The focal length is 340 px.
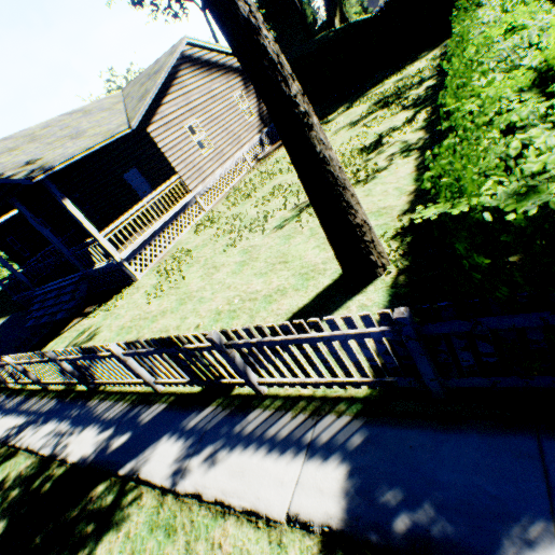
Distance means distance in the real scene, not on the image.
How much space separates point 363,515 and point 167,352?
3505 mm

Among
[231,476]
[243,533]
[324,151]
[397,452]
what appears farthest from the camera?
[324,151]

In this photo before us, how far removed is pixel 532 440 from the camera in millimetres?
2781

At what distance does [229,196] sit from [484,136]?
14.6 m

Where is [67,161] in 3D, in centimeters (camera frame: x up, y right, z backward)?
(373, -668, -1149)

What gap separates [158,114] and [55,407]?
40.6ft

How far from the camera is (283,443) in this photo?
4.11 meters

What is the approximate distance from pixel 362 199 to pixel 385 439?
631 centimetres

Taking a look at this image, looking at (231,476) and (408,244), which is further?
(408,244)

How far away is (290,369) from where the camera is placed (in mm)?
4445

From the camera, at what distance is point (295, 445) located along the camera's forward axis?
4.00m

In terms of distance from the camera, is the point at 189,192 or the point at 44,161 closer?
the point at 44,161

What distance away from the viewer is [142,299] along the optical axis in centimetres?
1140

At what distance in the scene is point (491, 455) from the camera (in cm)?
286

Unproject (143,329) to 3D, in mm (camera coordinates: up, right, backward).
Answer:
(-1361, -3494, -9376)

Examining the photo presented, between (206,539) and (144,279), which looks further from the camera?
(144,279)

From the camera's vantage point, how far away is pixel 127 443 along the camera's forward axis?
574 cm

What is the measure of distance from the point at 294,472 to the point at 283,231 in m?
6.82

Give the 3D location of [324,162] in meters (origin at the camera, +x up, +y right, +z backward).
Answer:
(1.65, 0.69, -4.88)

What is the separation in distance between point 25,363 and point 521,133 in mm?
10558

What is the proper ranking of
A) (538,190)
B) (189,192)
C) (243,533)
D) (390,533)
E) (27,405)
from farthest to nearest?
1. (189,192)
2. (27,405)
3. (243,533)
4. (390,533)
5. (538,190)

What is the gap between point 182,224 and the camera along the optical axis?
50.9 feet

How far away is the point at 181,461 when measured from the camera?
4.79 metres
